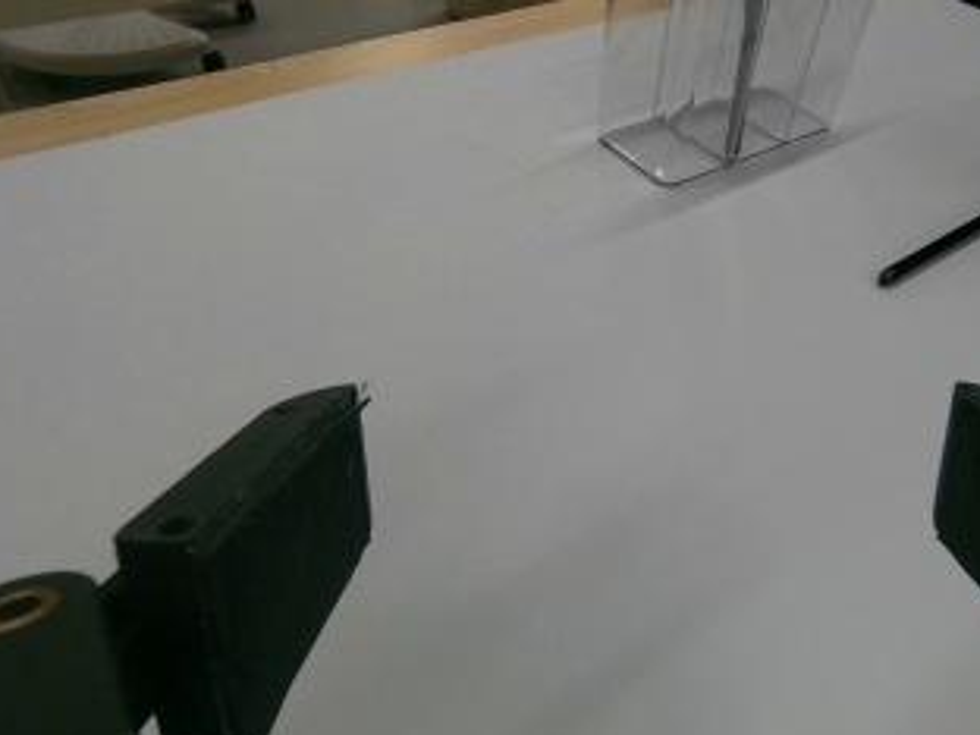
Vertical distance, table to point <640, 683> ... 0 mm
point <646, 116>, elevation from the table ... 29 mm
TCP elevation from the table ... 93 mm
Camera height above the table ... 182 mm
